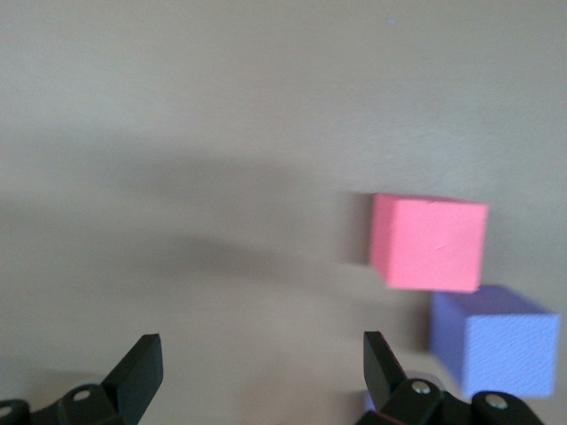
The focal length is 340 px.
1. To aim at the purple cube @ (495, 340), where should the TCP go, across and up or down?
0.160 m to the right; 0.038 m down.
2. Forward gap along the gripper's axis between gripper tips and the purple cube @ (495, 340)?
~0.071 m.
